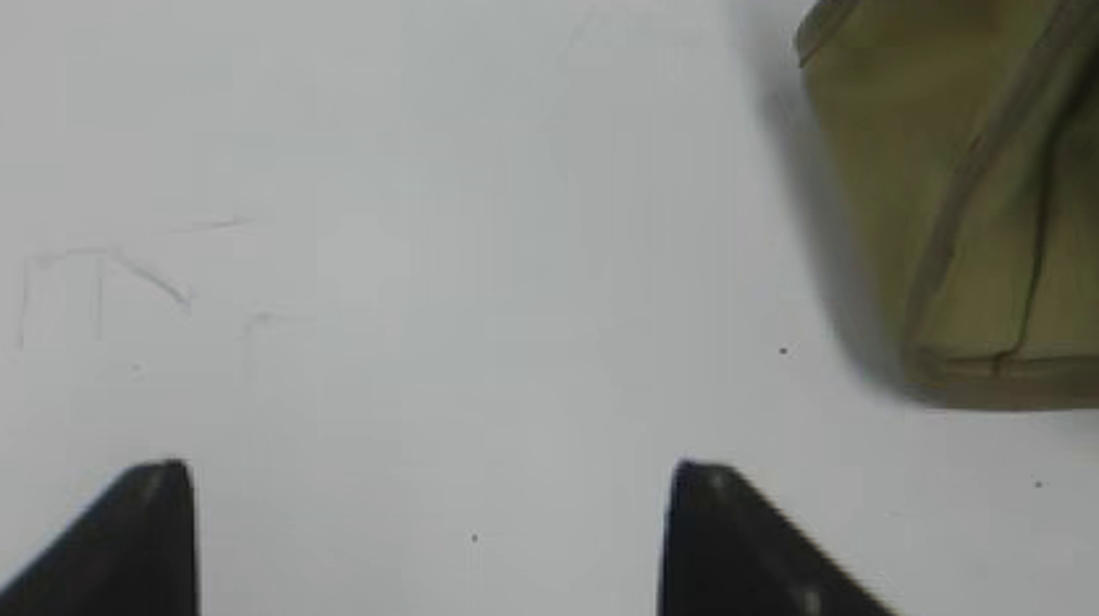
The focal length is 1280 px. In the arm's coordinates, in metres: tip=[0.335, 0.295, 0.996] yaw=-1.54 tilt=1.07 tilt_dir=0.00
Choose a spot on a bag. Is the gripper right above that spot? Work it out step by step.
Bag: at (1032, 129)
Where the gripper would land: below the picture
Gap right in the picture ≈ 0.163 m
Gap up in the picture ≈ 0.183 m
Picture right, in the arm's axes = (cos(yaw), sin(yaw)) = (cos(-1.54), sin(-1.54)) = (0.031, -1.000)
Picture up, in the arm's axes = (-sin(yaw), cos(yaw)) = (1.000, 0.031)
Move = gap right * picture right + gap up * picture up = 0.163 * (0.031, -1.000) + 0.183 * (1.000, 0.031) = (0.188, -0.157) m
Target = tip + move = (0.335, 0.295) + (0.188, -0.157) = (0.523, 0.138) m
Length of the move = sqrt(0.188^2 + (-0.157)^2) = 0.245 m
Lined up (within 0.02 m)? 0.245 >= 0.02, so no
